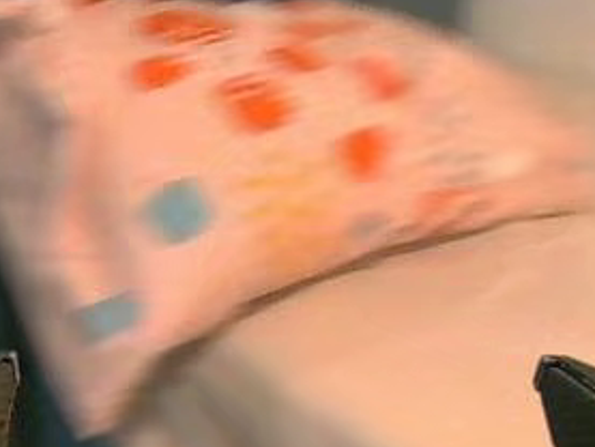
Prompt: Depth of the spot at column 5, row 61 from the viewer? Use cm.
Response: roughly 71.4 centimeters

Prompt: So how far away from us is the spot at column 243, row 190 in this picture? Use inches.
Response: roughly 26.5 inches

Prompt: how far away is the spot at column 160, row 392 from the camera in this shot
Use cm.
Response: roughly 71.8 centimeters

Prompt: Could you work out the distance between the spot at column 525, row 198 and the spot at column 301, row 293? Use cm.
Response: roughly 28.2 centimeters

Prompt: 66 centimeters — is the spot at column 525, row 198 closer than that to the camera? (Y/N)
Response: N

